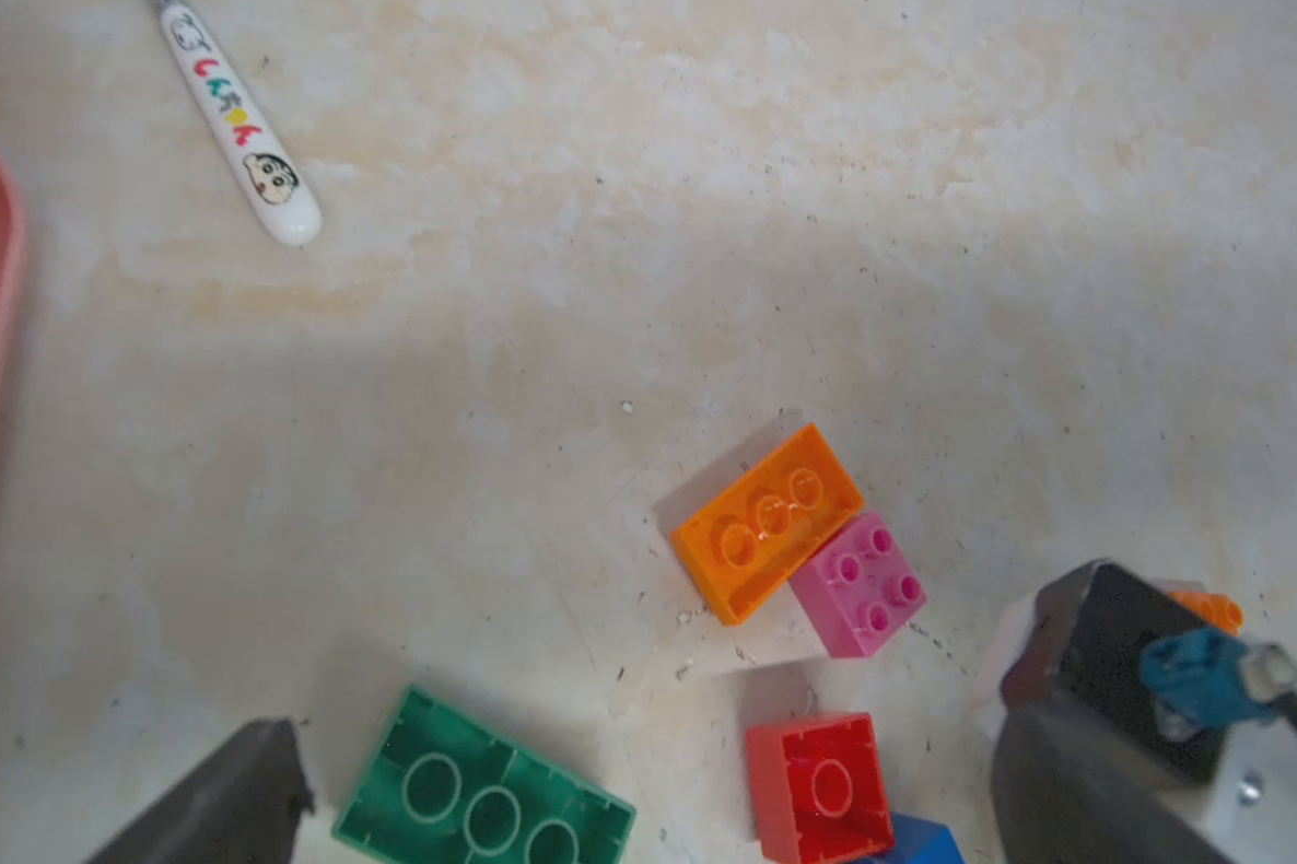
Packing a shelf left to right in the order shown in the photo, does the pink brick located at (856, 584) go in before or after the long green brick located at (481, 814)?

after

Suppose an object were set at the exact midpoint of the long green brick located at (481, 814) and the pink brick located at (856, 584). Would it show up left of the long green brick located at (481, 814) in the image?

no

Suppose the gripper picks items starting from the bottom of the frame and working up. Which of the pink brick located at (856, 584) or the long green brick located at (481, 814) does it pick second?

the pink brick

